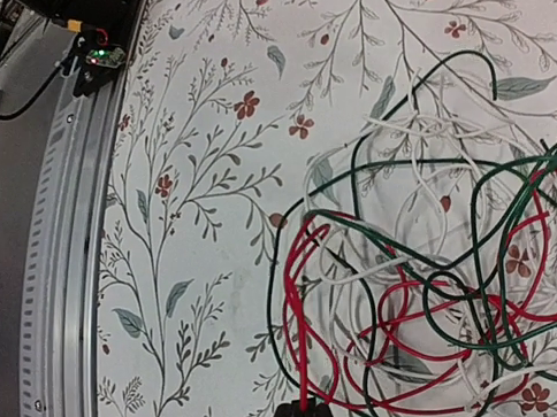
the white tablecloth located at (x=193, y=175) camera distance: 9.7 in
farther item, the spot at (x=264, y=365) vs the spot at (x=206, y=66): the spot at (x=206, y=66)
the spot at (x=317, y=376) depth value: 6.6 in
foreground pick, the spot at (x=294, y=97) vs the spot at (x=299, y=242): the spot at (x=299, y=242)
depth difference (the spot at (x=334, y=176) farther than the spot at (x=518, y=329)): 2.5 in
